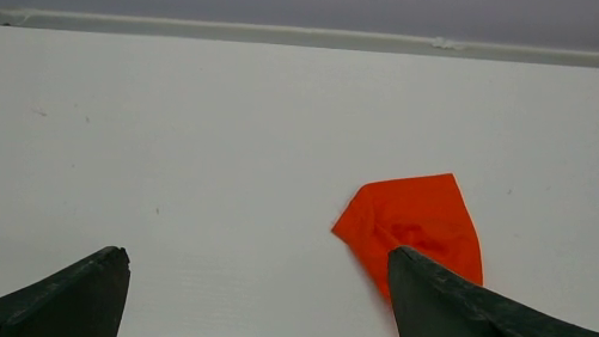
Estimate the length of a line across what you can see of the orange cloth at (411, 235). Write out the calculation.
Actual size ≈ 12.5 cm
Opposite edges: (350, 247), (472, 225)
Size in pixels = sqrt((472 - 350)^2 + (247 - 225)^2) = 124 px
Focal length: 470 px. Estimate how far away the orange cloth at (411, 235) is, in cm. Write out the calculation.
Depth = focal length * actual size / size in pixels = 470 * 12.5 / 124 = 47.4 cm
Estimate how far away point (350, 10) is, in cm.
57.9
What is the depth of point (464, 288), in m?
0.103
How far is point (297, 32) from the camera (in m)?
0.599
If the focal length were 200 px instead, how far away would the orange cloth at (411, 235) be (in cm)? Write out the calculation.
Depth = focal length * actual size / size in pixels = 200 * 12.5 / 124 = 20.2 cm
